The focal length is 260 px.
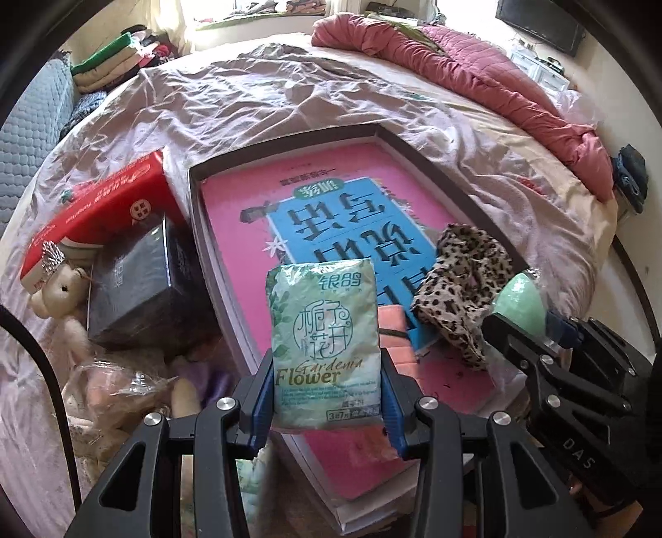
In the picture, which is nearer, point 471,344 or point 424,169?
point 471,344

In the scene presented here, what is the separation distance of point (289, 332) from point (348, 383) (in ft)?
0.103

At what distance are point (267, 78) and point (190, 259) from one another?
0.531 metres

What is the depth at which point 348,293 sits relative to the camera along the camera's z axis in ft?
0.349

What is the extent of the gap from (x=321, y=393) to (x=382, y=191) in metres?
0.203

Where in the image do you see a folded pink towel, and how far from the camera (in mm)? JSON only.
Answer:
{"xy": [399, 335], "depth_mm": 140}

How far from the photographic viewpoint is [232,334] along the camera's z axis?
131mm

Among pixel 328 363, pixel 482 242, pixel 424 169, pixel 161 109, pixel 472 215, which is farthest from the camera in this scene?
pixel 161 109

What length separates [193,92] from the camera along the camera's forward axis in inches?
14.61

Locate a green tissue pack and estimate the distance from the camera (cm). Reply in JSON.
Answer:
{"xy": [325, 343], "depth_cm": 9.9}

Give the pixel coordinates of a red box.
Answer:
(103, 202)

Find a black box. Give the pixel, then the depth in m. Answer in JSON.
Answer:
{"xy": [136, 286], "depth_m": 0.112}

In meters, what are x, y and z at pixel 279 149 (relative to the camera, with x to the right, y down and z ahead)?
(-0.051, -0.147, 0.234)

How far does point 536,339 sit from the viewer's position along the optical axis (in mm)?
99

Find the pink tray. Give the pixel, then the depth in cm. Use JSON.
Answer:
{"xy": [290, 153], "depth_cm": 24.1}

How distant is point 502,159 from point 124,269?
0.479m

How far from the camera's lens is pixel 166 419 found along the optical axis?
66 millimetres

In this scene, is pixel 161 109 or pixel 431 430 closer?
pixel 431 430

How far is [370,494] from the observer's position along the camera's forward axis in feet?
0.353

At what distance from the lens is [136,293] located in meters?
0.110

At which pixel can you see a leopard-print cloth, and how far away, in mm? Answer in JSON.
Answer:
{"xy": [463, 281], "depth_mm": 160}

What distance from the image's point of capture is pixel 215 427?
64 millimetres

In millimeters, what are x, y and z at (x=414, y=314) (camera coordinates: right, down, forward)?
(58, 17, 165)
